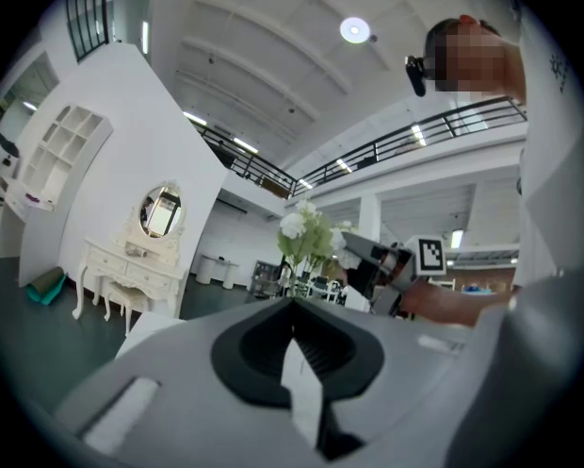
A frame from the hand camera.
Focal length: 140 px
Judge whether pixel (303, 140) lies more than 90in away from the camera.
yes
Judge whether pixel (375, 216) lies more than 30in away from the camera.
yes
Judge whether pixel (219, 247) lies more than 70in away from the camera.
yes
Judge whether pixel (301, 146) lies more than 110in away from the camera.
yes
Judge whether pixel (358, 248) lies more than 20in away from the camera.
no
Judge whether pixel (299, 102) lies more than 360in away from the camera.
no
